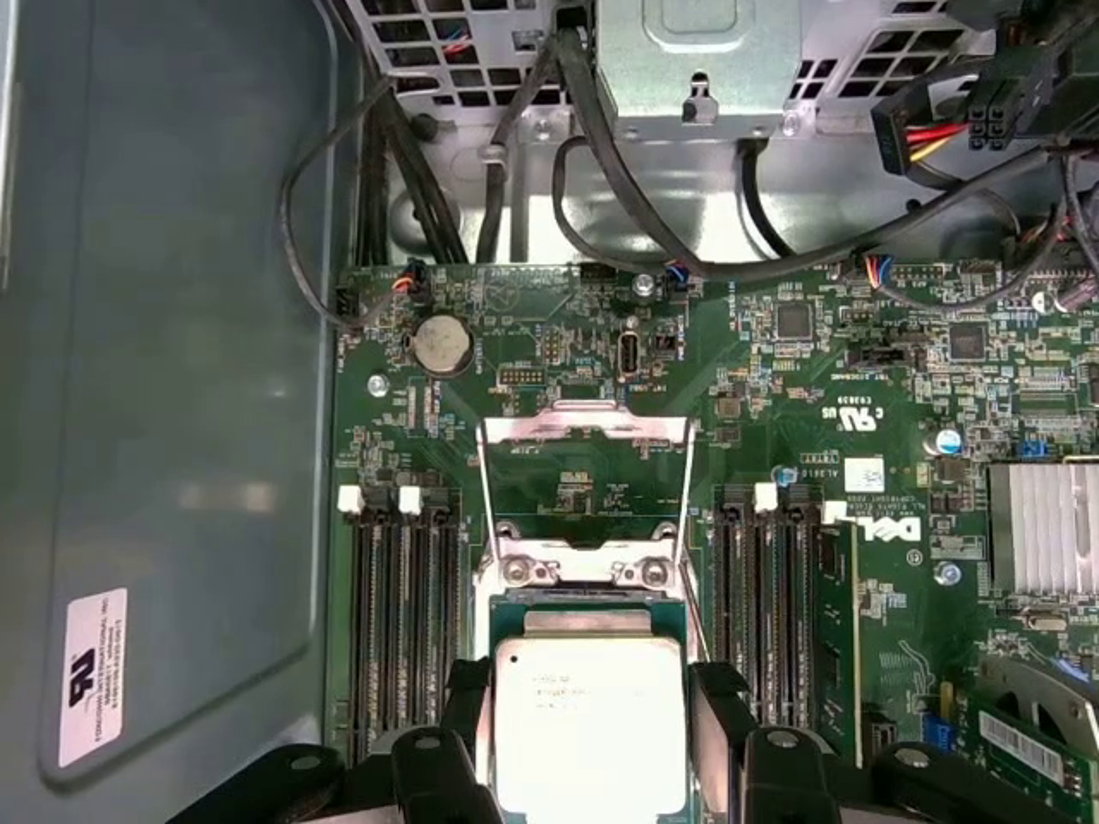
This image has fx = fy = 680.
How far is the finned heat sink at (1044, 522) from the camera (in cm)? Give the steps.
True span ≈ 4.1 cm
Opposite edges: (1044, 464), (1044, 593)
Apparent span = 593 − 464 = 129 px
Depth = focal length × true span ÷ apparent span = 680 × 4.1 ÷ 129 = 21.6 cm
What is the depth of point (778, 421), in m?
0.232
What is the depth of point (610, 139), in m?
0.173
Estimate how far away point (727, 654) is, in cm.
22.5
